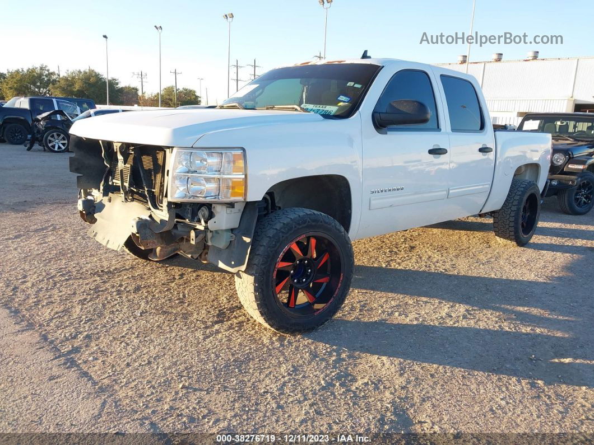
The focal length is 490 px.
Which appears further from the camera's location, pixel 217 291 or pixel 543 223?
pixel 543 223

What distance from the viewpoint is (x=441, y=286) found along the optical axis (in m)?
4.51

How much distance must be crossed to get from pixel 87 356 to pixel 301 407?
138 cm

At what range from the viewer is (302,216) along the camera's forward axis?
3281mm

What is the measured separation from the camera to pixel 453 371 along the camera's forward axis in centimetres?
303

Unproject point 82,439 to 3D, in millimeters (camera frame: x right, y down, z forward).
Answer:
(-991, 1005, 2285)

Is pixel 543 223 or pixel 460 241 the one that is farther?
pixel 543 223

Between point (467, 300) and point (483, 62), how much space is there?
160 feet

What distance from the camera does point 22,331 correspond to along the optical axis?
3310 mm

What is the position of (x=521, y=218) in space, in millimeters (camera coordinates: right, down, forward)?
(2718, -54, 5984)

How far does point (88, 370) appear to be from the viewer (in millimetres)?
2869

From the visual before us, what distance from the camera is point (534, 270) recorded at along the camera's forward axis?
5074mm

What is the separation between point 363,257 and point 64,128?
13954 mm

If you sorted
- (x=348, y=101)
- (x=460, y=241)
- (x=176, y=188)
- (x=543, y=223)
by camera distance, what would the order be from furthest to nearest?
(x=543, y=223), (x=460, y=241), (x=348, y=101), (x=176, y=188)

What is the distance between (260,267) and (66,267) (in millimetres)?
2418

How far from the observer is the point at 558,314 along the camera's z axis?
155 inches

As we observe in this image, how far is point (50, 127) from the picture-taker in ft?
52.0

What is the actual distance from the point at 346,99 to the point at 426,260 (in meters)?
2.17

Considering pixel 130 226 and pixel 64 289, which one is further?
pixel 64 289

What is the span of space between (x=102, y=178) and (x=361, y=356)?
2483 millimetres

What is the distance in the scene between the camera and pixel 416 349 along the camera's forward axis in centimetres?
328

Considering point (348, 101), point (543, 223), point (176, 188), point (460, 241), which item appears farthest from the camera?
point (543, 223)

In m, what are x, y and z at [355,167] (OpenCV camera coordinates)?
(0.44, -0.41, 3.71)
